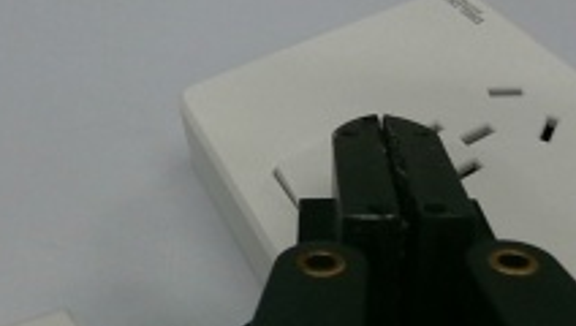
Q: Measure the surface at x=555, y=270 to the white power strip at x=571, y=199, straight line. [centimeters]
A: Roughly 5.4 centimeters.
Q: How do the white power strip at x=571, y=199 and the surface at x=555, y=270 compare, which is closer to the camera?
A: It looks like the surface at x=555, y=270 is nearer.
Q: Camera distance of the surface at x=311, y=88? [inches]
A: 5.5 inches.
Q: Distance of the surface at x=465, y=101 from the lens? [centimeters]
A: Close to 13.2 centimeters.
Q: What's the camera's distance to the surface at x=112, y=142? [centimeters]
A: Estimated at 16.5 centimeters.
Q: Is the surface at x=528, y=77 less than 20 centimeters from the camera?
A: yes
